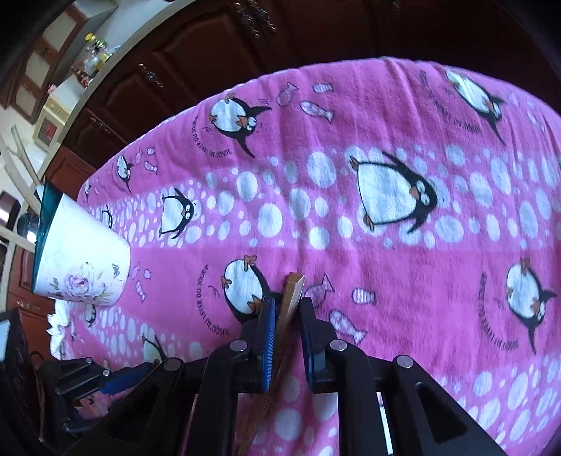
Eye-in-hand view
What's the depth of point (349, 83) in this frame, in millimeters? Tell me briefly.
Roughly 111 mm from the viewpoint.
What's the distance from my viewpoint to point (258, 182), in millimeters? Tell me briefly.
About 159 mm.
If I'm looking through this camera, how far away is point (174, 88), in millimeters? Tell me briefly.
About 560 mm.
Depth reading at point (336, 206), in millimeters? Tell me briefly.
Point (336, 206) sits about 131 mm away.
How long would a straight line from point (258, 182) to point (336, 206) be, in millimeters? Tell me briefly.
approx 64 mm
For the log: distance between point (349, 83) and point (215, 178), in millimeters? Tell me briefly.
Straight line: 132 mm.
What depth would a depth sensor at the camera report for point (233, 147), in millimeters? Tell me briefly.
157 mm, roughly.
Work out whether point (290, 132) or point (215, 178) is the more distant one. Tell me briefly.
I think point (215, 178).
